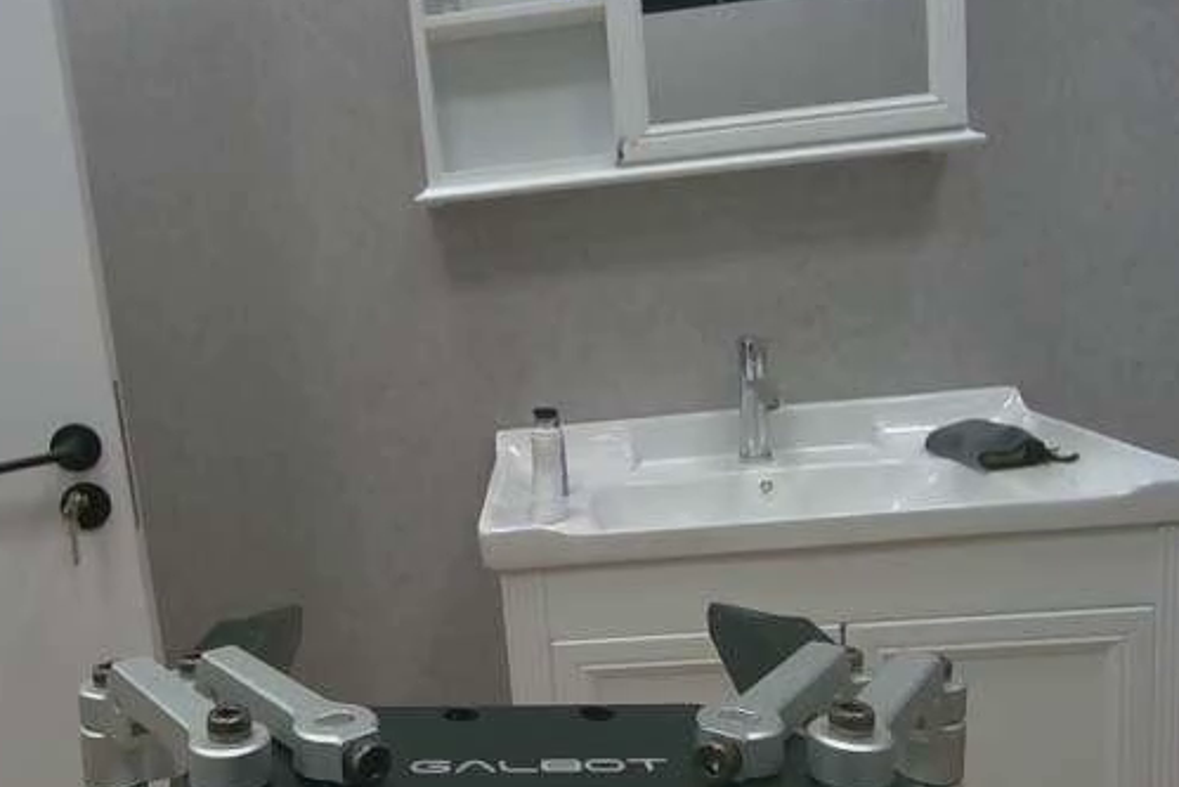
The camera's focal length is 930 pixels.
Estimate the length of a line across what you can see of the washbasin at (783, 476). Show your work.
Physical size ≈ 79.7 cm
Opposite edges: (485, 498), (1149, 451)
Size in the image = √((1149 - 485)² + (498 - 451)²) = 666 px
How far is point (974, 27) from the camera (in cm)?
134.6
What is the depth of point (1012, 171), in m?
1.380
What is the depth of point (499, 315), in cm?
148.9
